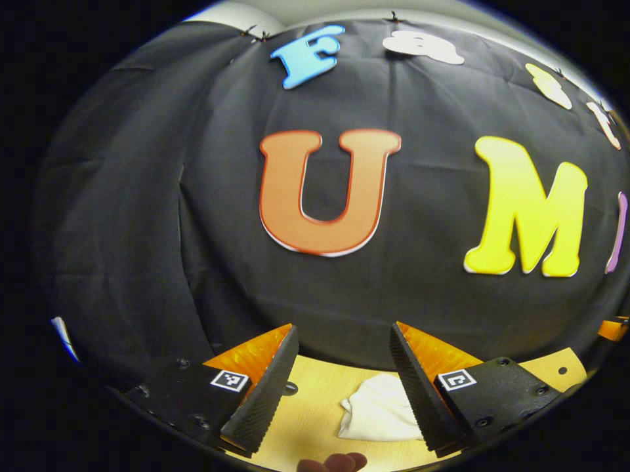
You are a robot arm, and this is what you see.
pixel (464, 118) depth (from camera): 235 mm
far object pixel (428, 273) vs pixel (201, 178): Pixel (201, 178)
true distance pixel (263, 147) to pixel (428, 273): 390 mm
